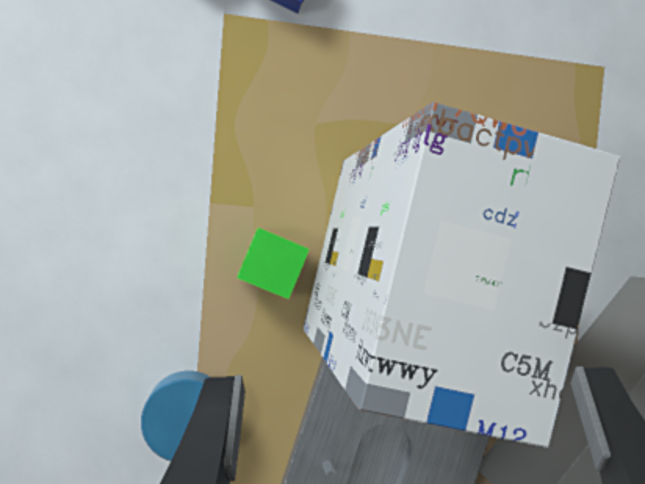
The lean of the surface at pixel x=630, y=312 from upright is 0 degrees.
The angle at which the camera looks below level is 83 degrees.
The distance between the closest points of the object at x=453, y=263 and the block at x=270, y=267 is 0.5 inches.
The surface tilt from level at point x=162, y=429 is 0 degrees.
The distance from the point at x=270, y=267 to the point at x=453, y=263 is 7.7 inches.
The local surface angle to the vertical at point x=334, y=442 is 90 degrees.
